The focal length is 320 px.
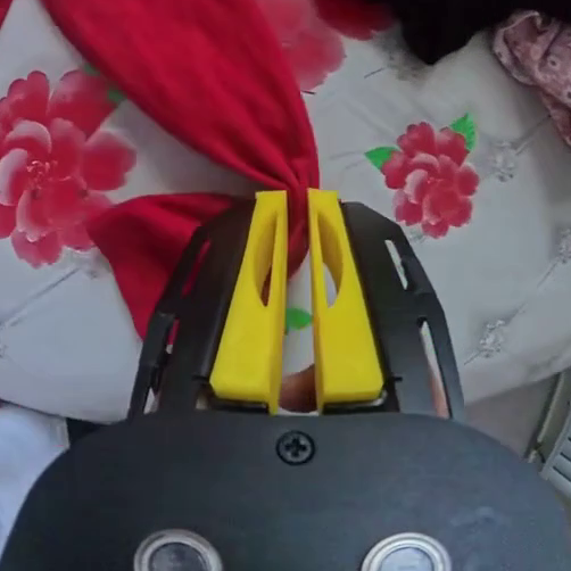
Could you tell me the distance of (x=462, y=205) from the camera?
197 mm

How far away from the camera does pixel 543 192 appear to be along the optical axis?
0.685ft

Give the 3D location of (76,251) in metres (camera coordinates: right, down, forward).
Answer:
(-0.127, -0.014, 0.170)

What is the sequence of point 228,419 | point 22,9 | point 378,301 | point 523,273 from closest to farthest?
point 228,419 → point 378,301 → point 22,9 → point 523,273

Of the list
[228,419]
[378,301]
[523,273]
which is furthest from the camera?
[523,273]

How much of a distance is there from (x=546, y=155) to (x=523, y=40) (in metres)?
0.098

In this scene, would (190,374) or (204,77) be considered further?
(204,77)

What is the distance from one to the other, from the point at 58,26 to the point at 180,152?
0.133 metres

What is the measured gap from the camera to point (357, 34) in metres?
0.157

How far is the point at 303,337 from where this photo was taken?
197 mm

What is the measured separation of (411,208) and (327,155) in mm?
65

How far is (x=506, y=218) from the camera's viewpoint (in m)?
0.207

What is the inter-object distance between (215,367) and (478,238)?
211mm

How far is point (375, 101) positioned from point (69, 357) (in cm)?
25.8

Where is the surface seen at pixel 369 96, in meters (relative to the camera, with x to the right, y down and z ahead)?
(0.054, -0.115, 0.169)

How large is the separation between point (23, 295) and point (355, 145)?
0.236m

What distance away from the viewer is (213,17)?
0.135m

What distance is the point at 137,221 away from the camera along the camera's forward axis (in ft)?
0.530

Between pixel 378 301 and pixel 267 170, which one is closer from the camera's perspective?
pixel 378 301

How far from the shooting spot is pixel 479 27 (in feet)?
0.498

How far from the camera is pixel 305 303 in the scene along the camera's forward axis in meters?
0.196

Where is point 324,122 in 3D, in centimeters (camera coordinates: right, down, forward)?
(2.4, -9.5, 17.0)

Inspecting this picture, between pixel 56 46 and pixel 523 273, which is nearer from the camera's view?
pixel 56 46
